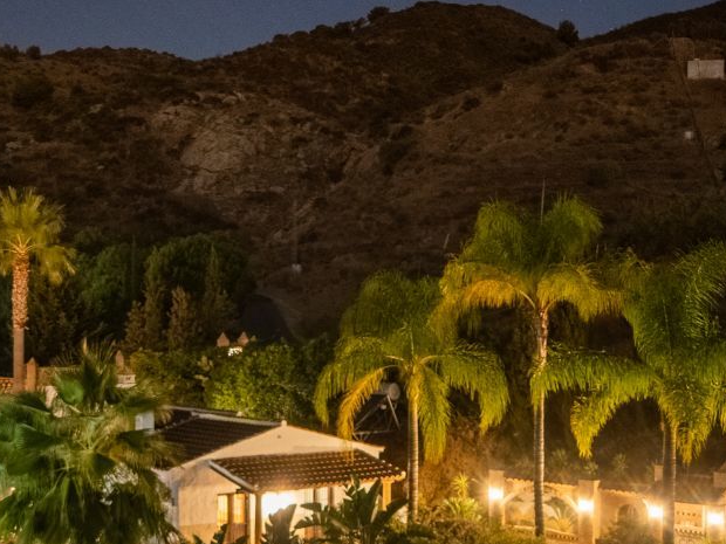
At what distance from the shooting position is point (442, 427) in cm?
2643

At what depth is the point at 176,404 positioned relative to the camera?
39.0m

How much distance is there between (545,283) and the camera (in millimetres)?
24362

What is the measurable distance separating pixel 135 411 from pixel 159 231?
54144 millimetres

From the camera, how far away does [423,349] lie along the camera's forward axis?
2645 centimetres

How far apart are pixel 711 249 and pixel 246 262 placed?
33.9 m

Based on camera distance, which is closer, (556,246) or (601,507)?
(556,246)

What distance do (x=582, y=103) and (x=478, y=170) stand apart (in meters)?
9.48

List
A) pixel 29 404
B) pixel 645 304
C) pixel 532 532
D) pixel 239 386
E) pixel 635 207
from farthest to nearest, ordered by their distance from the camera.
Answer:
pixel 635 207 > pixel 239 386 > pixel 532 532 > pixel 645 304 > pixel 29 404

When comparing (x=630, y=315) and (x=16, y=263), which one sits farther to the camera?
(x=16, y=263)

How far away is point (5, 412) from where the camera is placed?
19.1 meters

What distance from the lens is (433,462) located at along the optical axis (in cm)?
3062

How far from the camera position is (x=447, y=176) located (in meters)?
68.0

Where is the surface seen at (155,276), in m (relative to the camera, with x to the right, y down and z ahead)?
(-8.94, 0.20, 50.76)

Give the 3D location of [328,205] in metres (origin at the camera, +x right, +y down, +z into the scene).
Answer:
(-2.13, -4.04, 72.53)

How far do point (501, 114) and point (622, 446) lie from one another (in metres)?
42.8

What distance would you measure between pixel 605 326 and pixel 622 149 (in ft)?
89.4

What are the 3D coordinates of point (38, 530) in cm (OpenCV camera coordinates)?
(-519, 413, 1862)

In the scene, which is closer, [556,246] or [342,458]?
[556,246]

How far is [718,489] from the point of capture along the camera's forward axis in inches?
1135

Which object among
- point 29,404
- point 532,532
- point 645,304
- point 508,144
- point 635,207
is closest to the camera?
point 29,404

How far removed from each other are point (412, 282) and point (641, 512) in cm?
790

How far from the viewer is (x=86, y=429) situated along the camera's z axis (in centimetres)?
1900
